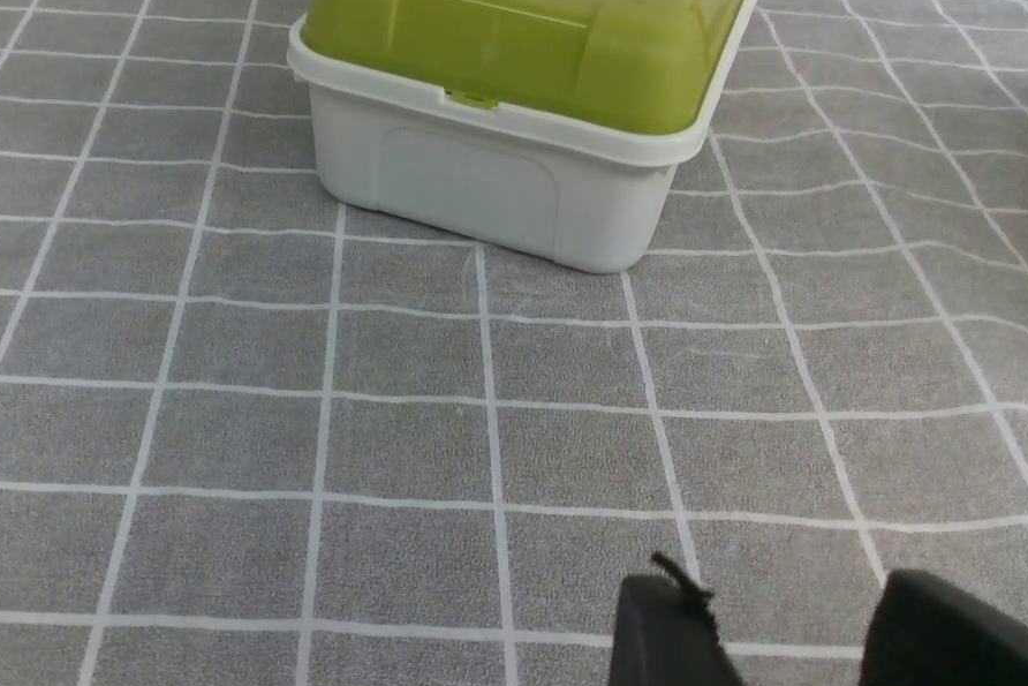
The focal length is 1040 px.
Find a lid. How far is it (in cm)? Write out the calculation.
Pixel: (582, 38)
Edges: (308, 47), (723, 47)
Span in pixels = 723 - 308 = 415 px
Actual span ≈ 13.7 cm
Distance from the camera = focal length · actual span / span in pixels = 1040 · 13.7 / 415 = 34.3 cm
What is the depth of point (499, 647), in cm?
27.0
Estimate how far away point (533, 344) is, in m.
0.36
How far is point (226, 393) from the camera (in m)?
0.33
